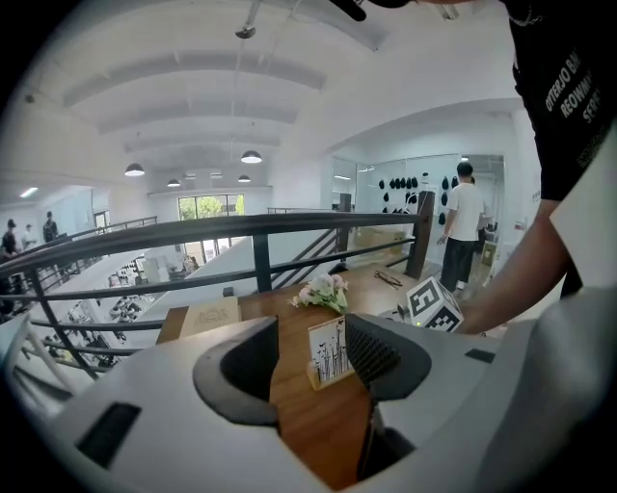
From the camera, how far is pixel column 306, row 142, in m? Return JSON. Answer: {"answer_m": 3.152}
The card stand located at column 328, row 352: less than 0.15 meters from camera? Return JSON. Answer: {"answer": false}
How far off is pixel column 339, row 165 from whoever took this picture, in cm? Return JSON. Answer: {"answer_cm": 358.7}
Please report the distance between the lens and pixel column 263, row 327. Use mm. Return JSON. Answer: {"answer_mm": 74}
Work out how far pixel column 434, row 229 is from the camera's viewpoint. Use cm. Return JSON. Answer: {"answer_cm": 265.5}
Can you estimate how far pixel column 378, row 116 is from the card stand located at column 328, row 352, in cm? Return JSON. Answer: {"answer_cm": 246.3}
